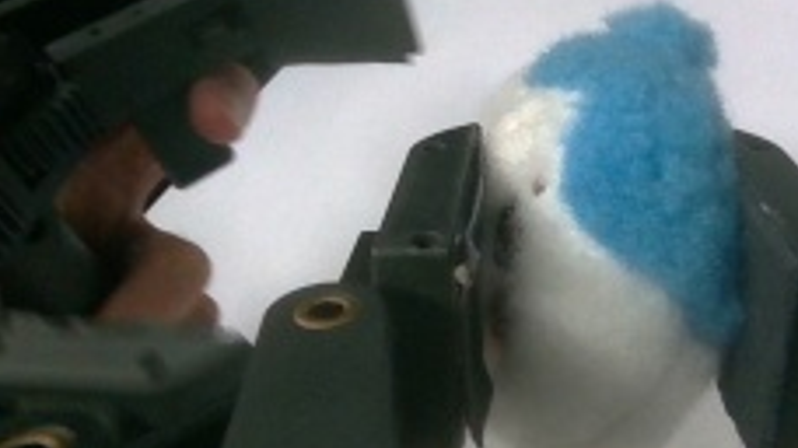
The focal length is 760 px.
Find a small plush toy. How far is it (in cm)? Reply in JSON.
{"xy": [610, 166], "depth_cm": 8.5}
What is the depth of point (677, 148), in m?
0.086
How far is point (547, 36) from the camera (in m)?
0.386
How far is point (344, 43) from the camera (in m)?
0.176
